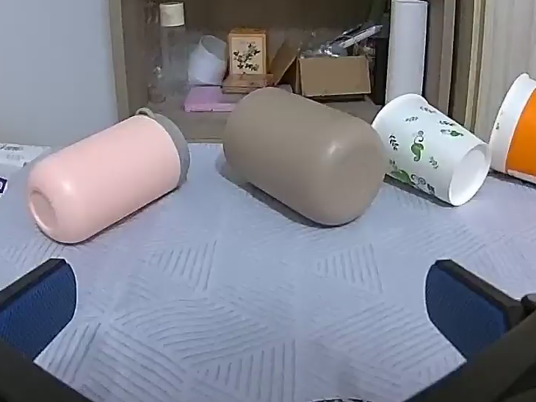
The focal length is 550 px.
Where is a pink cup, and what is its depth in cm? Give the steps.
Location: (106, 176)
Opposite edges: (86, 137), (129, 216)
Apparent size = √((129 - 86)² + (216 - 137)²) = 90 px
Real size ≈ 6.1 cm
Distance = focal length × real size / apparent size = 550 × 6.1 / 90 = 37.3 cm
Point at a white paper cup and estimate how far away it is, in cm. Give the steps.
Location: (430, 149)
Opposite edges: (404, 184), (451, 119)
Apparent size = √((451 - 404)² + (184 - 119)²) = 80 px
Real size ≈ 6.1 cm
Distance = focal length × real size / apparent size = 550 × 6.1 / 80 = 41.9 cm
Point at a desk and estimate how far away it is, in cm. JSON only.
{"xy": [238, 293], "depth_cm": 30.4}
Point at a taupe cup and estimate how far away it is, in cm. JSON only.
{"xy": [303, 157], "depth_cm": 35.0}
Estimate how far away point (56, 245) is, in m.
0.35
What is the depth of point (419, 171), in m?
0.39
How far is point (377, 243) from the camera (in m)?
0.35
